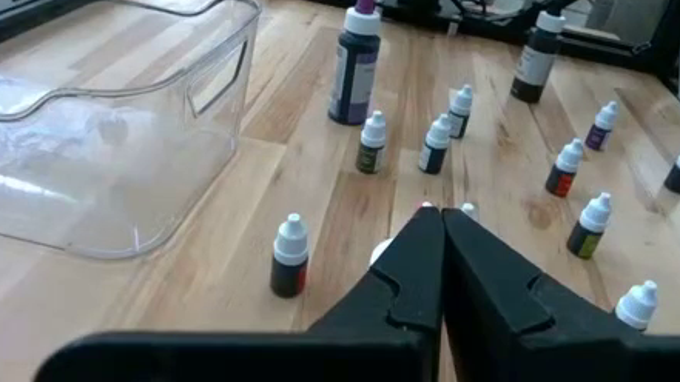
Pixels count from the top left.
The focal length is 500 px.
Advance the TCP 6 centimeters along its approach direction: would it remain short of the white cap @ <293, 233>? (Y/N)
Y

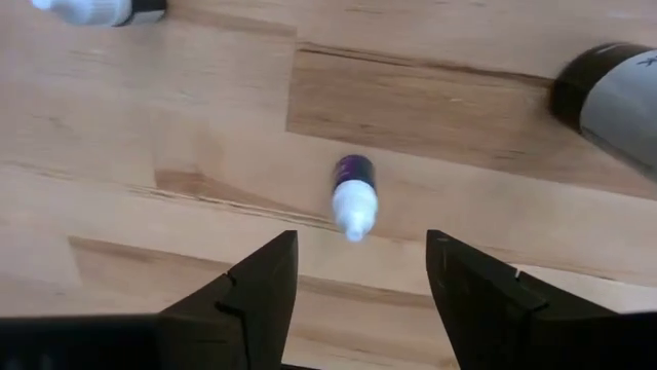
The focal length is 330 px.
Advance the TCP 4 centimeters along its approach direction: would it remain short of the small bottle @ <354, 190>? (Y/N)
N

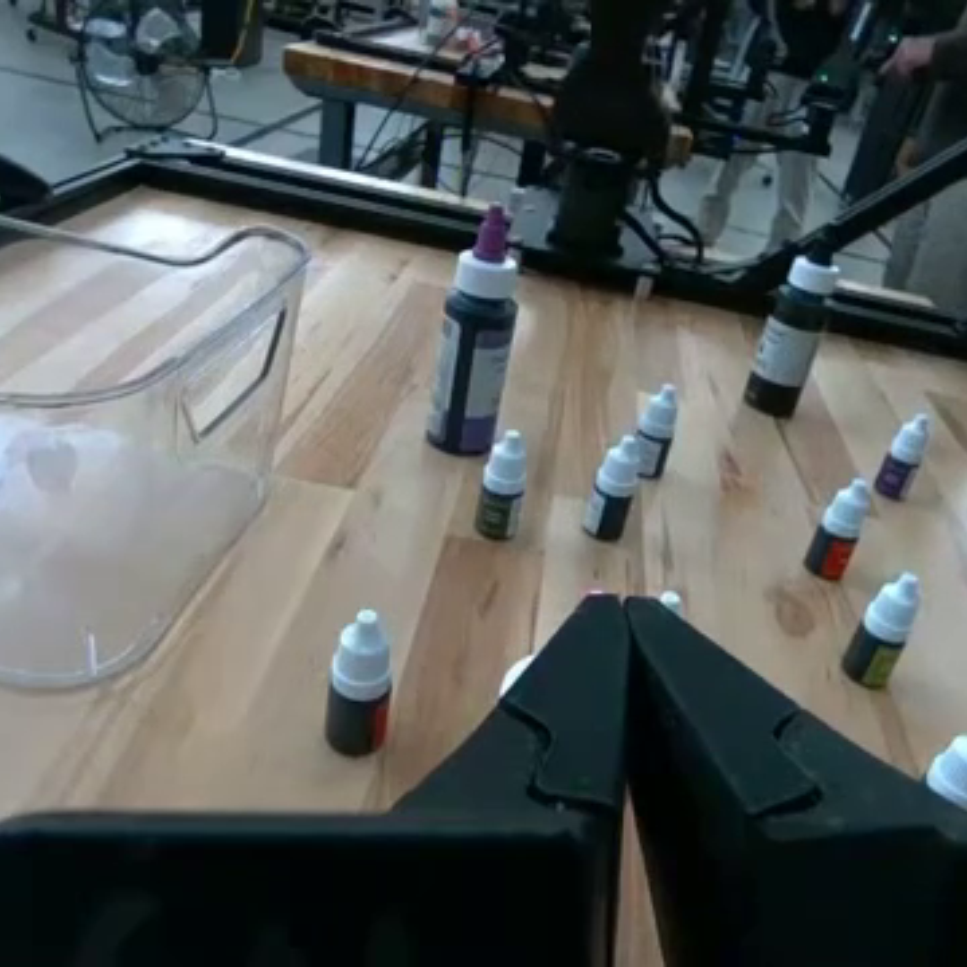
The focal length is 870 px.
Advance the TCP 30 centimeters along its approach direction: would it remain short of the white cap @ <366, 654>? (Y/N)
N

